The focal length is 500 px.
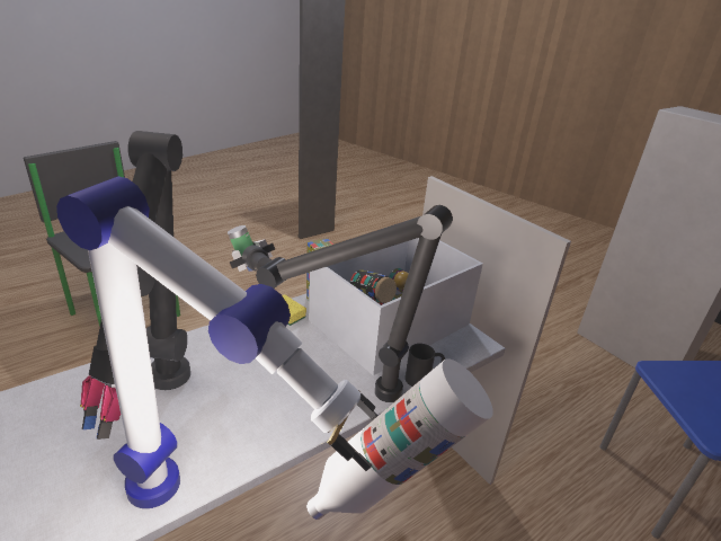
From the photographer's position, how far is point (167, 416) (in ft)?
3.79

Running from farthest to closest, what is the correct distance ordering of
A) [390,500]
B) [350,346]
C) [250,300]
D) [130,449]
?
[390,500] → [350,346] → [130,449] → [250,300]

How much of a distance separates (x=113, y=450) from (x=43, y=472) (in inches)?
5.10

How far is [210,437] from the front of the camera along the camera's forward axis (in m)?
1.11

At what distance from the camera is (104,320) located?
75.1 centimetres

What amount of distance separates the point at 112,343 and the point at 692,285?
93.83 inches

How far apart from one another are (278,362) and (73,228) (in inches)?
12.80

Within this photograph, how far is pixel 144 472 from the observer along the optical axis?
0.90 m

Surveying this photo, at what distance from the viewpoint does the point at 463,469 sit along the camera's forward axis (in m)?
1.95

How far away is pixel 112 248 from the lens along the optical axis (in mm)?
683

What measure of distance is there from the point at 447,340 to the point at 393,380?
1.031 feet

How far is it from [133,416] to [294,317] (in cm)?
66.6

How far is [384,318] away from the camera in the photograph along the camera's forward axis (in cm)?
124.0

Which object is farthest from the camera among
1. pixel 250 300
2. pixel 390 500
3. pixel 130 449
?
pixel 390 500

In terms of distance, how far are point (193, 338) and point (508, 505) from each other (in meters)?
1.30

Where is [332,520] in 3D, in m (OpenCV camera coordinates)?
(-0.096, 0.872, 1.735)

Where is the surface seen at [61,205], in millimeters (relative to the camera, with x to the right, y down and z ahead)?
(-390, -84, 647)

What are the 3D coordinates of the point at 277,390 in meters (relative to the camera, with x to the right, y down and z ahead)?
(-0.209, 0.302, 1.251)

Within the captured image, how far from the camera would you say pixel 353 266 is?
1.52 m

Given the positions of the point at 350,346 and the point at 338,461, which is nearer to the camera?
the point at 338,461

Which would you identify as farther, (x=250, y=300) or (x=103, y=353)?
(x=103, y=353)

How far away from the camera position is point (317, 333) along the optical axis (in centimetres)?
146.1

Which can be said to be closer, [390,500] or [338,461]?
[338,461]
